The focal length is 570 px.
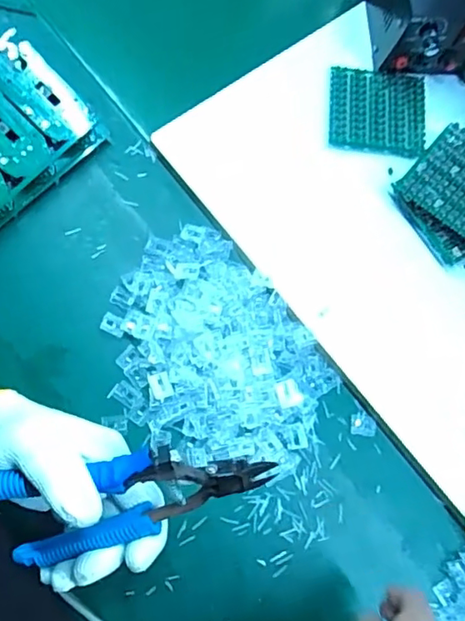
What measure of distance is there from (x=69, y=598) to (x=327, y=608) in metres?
0.194

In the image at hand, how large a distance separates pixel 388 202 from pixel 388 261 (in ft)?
0.171

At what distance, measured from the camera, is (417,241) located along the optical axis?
20.61 inches

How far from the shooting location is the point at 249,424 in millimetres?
440

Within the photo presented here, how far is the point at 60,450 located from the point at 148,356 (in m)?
0.142

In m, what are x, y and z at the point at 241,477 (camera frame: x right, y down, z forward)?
(0.004, 0.100, 0.337)

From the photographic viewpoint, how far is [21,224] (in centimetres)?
47.0

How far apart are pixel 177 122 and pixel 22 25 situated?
0.572 feet

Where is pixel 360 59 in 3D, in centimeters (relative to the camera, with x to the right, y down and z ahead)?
(11.7, -23.4, 57.0)

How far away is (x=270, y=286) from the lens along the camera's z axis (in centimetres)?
47.7

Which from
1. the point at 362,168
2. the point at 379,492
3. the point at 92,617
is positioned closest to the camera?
the point at 92,617

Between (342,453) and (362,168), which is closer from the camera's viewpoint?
(342,453)

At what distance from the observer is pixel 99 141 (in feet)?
1.632

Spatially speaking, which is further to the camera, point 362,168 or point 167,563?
point 362,168

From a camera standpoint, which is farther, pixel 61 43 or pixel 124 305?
pixel 61 43

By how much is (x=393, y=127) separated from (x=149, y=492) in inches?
15.50

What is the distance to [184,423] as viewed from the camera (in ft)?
1.445

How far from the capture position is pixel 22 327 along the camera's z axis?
448 mm

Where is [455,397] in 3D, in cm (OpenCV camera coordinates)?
(17.9, 7.2, 48.6)

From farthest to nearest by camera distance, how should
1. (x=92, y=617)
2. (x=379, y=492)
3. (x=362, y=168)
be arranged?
(x=362, y=168) → (x=379, y=492) → (x=92, y=617)

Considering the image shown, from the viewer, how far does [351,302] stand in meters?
0.516

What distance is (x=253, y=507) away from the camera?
43.9cm

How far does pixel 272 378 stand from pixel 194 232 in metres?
0.139
